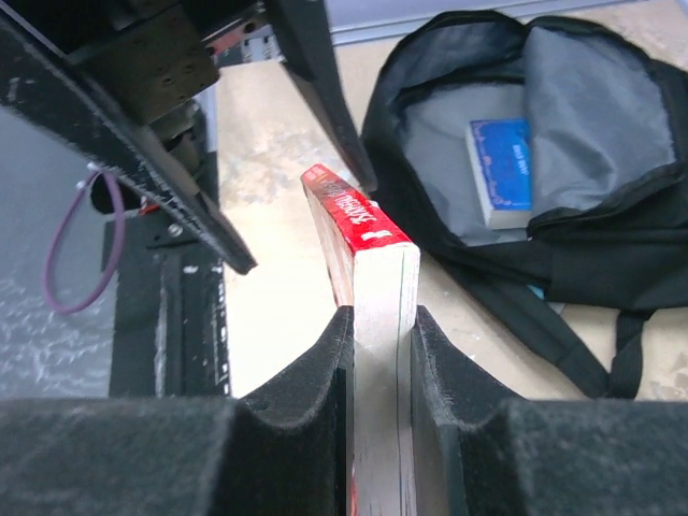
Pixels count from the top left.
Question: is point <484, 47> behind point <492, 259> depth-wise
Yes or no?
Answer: yes

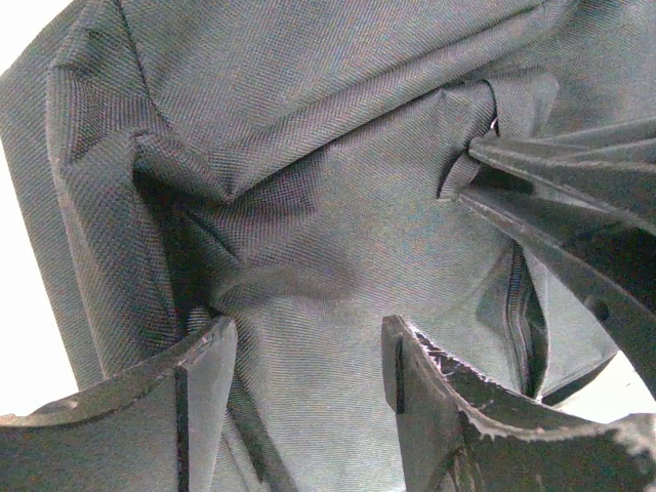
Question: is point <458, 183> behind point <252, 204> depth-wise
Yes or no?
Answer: yes

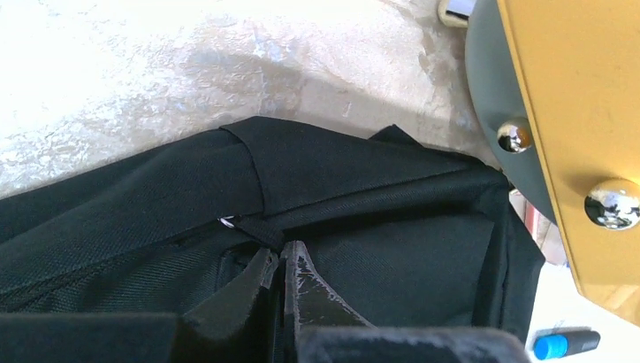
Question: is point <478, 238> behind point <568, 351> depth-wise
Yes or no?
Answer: no

